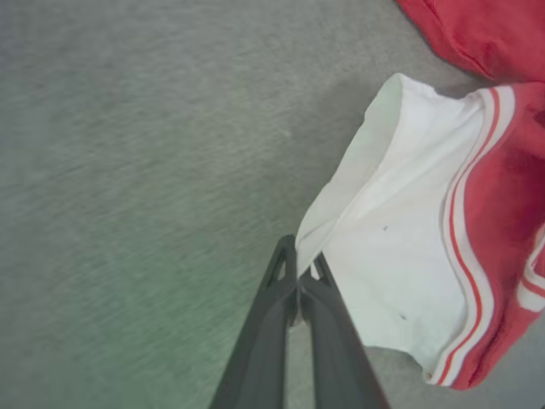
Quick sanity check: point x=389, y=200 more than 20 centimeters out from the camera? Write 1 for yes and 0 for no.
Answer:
0
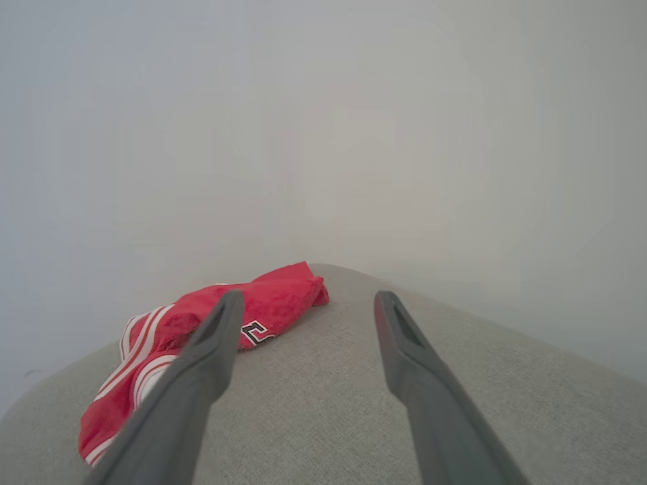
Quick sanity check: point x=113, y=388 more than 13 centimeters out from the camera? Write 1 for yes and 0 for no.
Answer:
1
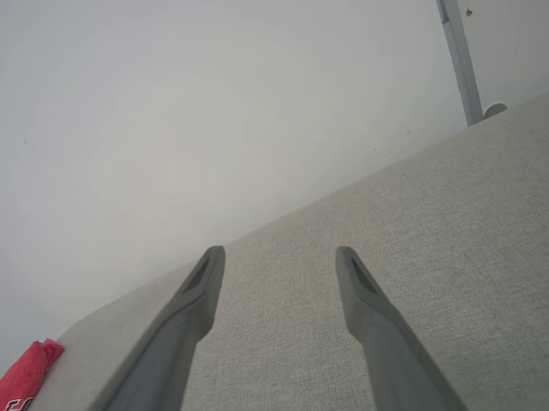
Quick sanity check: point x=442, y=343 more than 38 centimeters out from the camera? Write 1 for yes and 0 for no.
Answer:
0
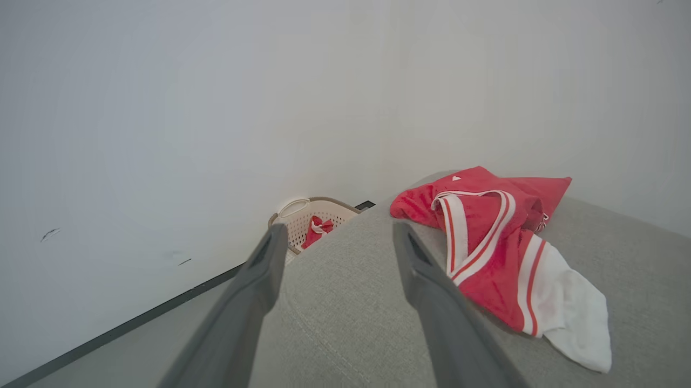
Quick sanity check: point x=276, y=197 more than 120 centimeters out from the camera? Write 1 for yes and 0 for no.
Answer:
0
